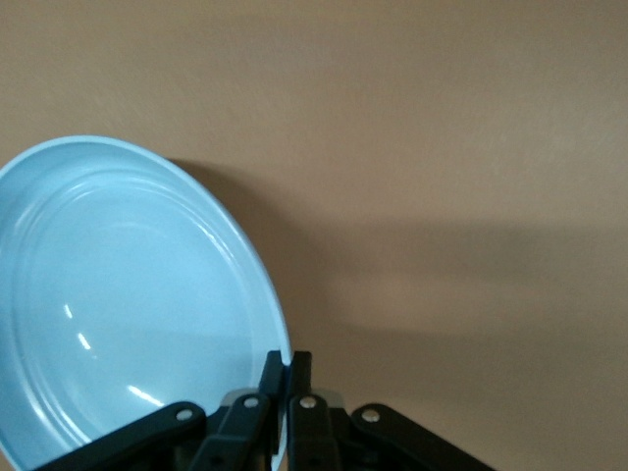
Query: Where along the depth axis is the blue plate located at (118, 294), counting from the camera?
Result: 170 millimeters
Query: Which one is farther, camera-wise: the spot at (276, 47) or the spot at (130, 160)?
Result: the spot at (276, 47)
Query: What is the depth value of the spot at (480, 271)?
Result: 209 millimeters
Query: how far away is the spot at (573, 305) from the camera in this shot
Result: 210 millimeters
